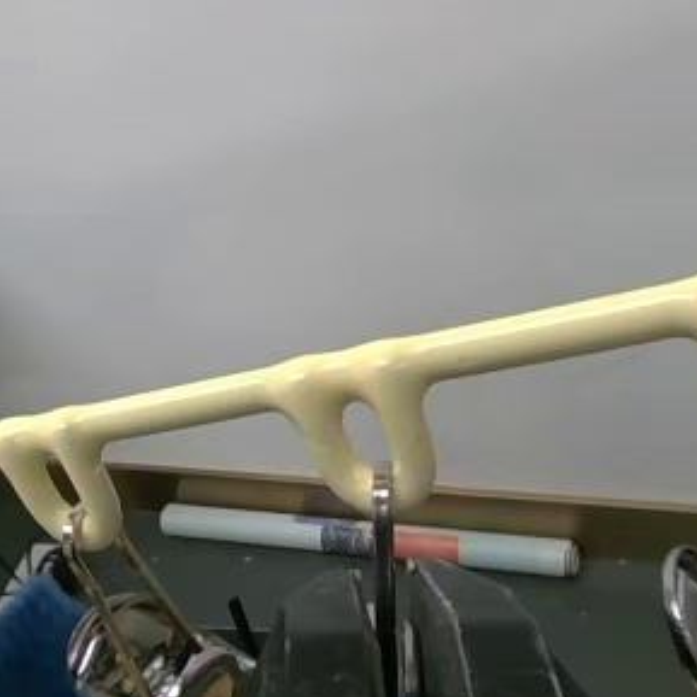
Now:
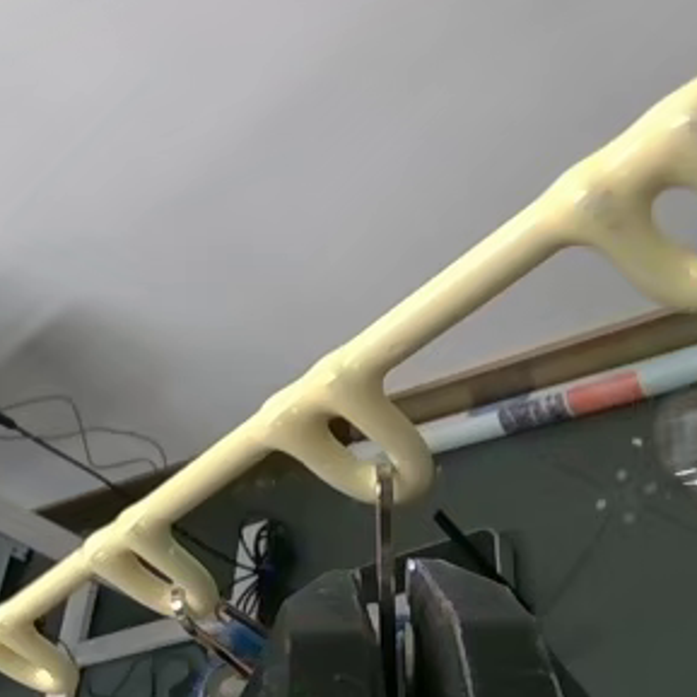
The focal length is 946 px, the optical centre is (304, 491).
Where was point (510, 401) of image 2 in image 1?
[337, 521]
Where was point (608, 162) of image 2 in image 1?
moved
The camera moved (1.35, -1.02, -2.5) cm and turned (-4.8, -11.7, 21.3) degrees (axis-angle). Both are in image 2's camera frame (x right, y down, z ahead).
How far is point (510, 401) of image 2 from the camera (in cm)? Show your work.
Same point in image 1: (337, 521)
Lens distortion: small
Without the rotation = (337, 521) rotated by (4.8, 11.7, -21.3) degrees = (524, 392)
Parallax in x = 524 − 510 = 14 px
Pixels from centre = 524 − 304 = 220 px
Depth = (focal length × move right − pixels from centre × move ahead) / parallax = (946 × 1.35 − 220 × (-2.5)) / 14 = (1277.1 − (-550)) / 14 = 1827.1 / 14 = 130.5 cm
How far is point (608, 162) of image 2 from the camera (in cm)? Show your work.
Same point in image 1: it moved, so can't triangulate
Depth by eye ≈ 9.4 cm
